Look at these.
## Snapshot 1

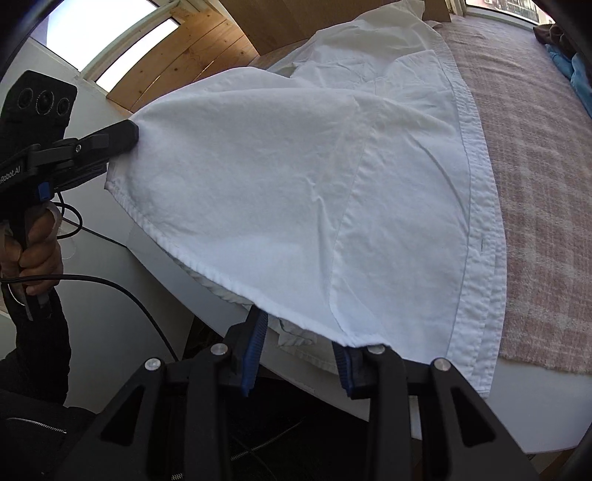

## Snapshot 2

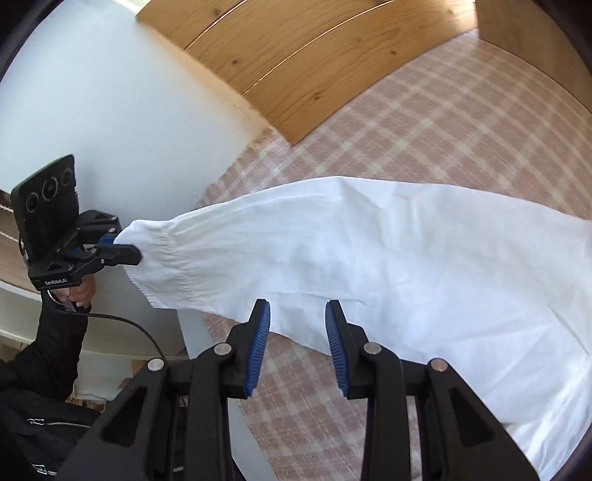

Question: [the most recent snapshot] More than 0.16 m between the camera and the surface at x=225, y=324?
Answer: yes

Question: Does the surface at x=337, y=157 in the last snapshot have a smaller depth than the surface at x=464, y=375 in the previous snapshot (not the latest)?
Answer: no

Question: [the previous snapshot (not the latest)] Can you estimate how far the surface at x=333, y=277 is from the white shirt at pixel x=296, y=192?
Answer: ~0.063 m

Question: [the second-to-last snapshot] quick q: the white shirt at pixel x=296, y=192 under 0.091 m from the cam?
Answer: no

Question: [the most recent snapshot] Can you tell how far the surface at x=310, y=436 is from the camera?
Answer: ~0.216 m

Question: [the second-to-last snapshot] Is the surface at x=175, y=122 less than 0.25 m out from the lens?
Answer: yes

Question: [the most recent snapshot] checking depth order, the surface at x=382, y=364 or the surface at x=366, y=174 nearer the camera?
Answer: the surface at x=382, y=364

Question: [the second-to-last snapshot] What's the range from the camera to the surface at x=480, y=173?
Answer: ~0.139 m

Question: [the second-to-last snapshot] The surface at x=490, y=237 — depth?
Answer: ~0.126 m

